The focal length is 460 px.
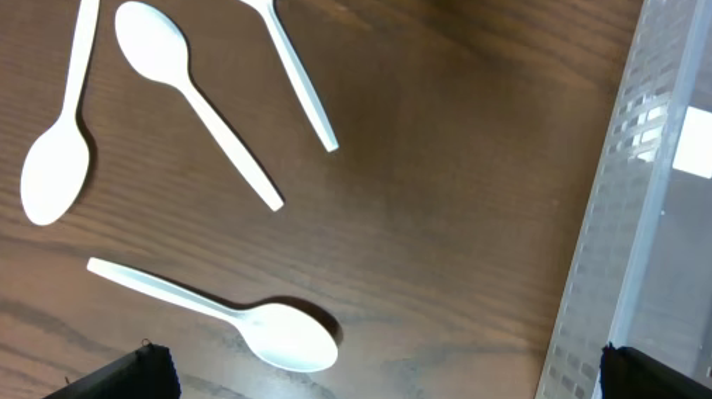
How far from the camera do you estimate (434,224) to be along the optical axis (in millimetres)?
297

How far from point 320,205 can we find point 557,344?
0.175m

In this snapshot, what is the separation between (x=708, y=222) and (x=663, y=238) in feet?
0.115

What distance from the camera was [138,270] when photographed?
29.3 cm

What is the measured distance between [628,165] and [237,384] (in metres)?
0.276

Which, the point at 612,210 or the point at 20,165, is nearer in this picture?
the point at 612,210

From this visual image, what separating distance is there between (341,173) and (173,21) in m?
0.146

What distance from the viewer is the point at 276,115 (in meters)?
0.300

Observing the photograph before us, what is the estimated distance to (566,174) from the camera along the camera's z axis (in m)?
0.300

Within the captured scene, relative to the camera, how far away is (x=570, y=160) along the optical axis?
11.83 inches

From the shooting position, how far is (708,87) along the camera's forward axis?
0.993 feet

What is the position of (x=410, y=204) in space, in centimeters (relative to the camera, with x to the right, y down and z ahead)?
(3.6, 0.3, 29.8)

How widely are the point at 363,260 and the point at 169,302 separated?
0.125 metres

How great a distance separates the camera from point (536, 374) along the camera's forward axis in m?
0.291

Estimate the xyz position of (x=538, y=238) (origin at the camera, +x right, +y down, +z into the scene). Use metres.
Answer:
(0.121, 0.026, 0.297)

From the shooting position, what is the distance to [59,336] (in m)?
0.291

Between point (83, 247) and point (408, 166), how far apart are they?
21.2 cm

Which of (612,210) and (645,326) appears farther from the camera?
(645,326)

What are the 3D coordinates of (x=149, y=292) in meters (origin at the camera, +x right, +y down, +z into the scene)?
(-0.128, 0.059, 0.291)

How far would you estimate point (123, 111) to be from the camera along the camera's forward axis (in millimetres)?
300
